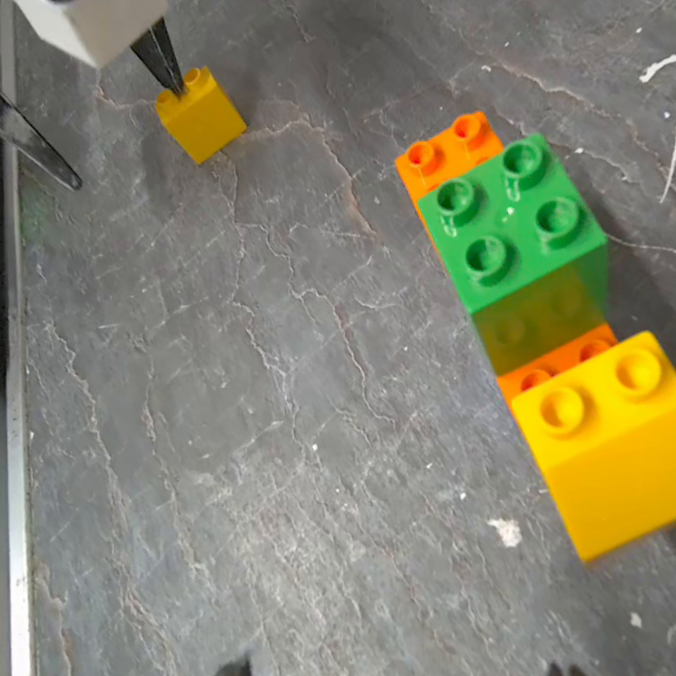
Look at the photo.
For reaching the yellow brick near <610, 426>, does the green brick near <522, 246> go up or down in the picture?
down
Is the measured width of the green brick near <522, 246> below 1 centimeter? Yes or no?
No.
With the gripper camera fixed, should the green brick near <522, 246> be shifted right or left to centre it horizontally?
left
